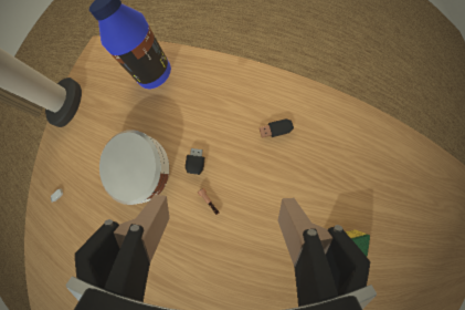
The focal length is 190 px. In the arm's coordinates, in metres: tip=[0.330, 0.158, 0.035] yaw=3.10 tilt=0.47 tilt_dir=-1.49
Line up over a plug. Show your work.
Plug: at (194, 162)
Going straight down, the gripper lands at: (229, 196)
Gap right in the image ≈ -0.039 m
Gap up in the image ≈ 0.038 m
Image right, in the arm's axes = (cos(yaw), sin(yaw)) = (cos(3.10), sin(3.10)) = (-0.999, 0.042)
Image up, in the arm's axes = (-sin(yaw), cos(yaw)) = (-0.042, -0.999)
Move = gap right × image right + gap up × image up = -0.039 × (-0.999, 0.042) + 0.038 × (-0.042, -0.999) = (0.037, -0.040) m
Target = tip + move = (0.330, 0.158) + (0.037, -0.040) = (0.367, 0.118) m
Length of the move = √(0.037² + (-0.040)²) = 0.054 m
Lined up before the move (within 0.02 m)? 0.054 ≥ 0.02, so no
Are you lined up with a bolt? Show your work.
Bolt: at (208, 200)
Going straight down, the gripper lands at: (229, 196)
Gap right in the image ≈ -0.023 m
Gap up in the image ≈ -0.004 m
Image right, in the arm's axes = (cos(yaw), sin(yaw)) = (cos(3.10), sin(3.10)) = (-0.999, 0.042)
Image up, in the arm's axes = (-sin(yaw), cos(yaw)) = (-0.042, -0.999)
Move = gap right × image right + gap up × image up = -0.023 × (-0.999, 0.042) + (-0.004) × (-0.042, -0.999) = (0.023, 0.003) m
Target = tip + move = (0.330, 0.158) + (0.023, 0.003) = (0.353, 0.161) m
Length of the move = √(0.023² + 0.003²) = 0.023 m
Lined up (within 0.02 m)? 0.023 ≥ 0.02, so no
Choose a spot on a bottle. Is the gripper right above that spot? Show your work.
Bottle: at (130, 40)
Going straight down, the gripper lands at: (229, 196)
Gap right in the image ≈ -0.094 m
Gap up in the image ≈ 0.144 m
Image right, in the arm's axes = (cos(yaw), sin(yaw)) = (cos(3.10), sin(3.10)) = (-0.999, 0.042)
Image up, in the arm's axes = (-sin(yaw), cos(yaw)) = (-0.042, -0.999)
Move = gap right × image right + gap up × image up = -0.094 × (-0.999, 0.042) + 0.144 × (-0.042, -0.999) = (0.088, -0.148) m
Target = tip + move = (0.330, 0.158) + (0.088, -0.148) = (0.418, 0.010) m
Length of the move = √(0.088² + (-0.148)²) = 0.172 m
Lined up (within 0.02 m)? 0.172 ≥ 0.02, so no
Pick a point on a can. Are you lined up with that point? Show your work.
Can: at (134, 167)
Going straight down, the gripper lands at: (229, 196)
Gap right in the image ≈ -0.100 m
Gap up in the image ≈ 0.027 m
Image right, in the arm's axes = (cos(yaw), sin(yaw)) = (cos(3.10), sin(3.10)) = (-0.999, 0.042)
Image up, in the arm's axes = (-sin(yaw), cos(yaw)) = (-0.042, -0.999)
Move = gap right × image right + gap up × image up = -0.100 × (-0.999, 0.042) + 0.027 × (-0.042, -0.999) = (0.099, -0.031) m
Target = tip + move = (0.330, 0.158) + (0.099, -0.031) = (0.429, 0.127) m
Length of the move = √(0.099² + (-0.031)²) = 0.104 m
Lined up (within 0.02 m)? 0.104 ≥ 0.02, so no
